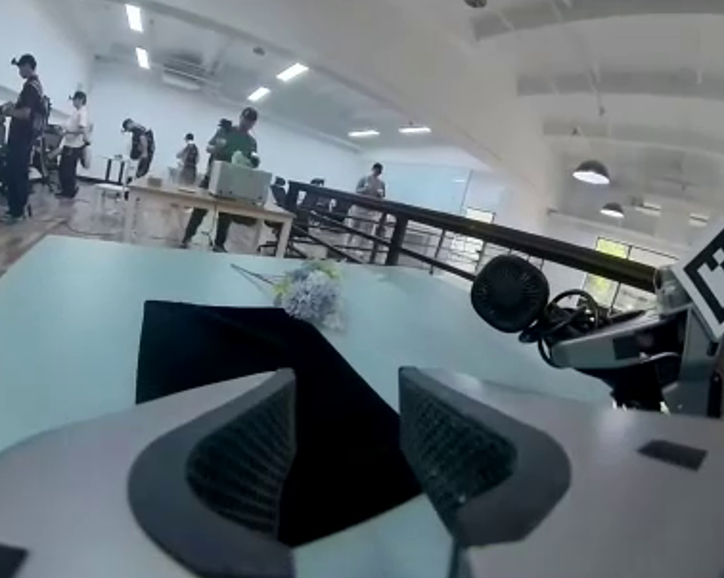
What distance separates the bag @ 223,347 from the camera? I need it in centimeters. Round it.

33 cm from the camera.

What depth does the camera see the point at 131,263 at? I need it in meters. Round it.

The camera is 0.46 m from the point at 131,263.

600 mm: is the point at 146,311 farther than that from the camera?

Nope

